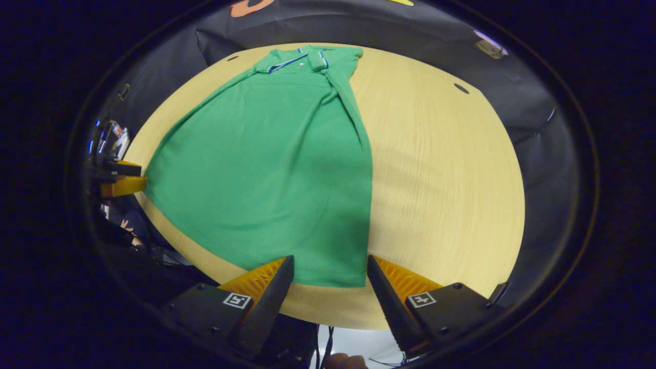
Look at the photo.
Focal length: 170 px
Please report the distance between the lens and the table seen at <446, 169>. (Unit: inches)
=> Around 6.4 in.
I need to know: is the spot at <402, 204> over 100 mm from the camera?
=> Yes.
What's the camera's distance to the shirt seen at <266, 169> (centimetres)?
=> Close to 16.6 cm.
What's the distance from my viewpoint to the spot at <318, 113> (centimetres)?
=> It's 19.3 cm away.
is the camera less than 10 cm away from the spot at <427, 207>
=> No.
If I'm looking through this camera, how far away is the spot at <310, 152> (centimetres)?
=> 17.2 cm or so.
